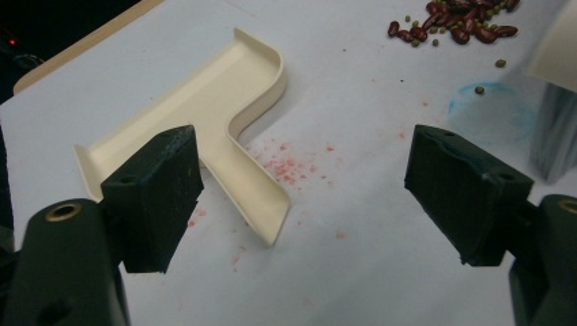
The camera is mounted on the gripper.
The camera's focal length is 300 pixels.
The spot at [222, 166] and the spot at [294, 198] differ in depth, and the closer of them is the spot at [294, 198].
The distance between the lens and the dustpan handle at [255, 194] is 18.8 centimetres.
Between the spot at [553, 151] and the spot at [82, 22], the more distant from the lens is the spot at [82, 22].
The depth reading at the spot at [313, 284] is 15.2 centimetres.
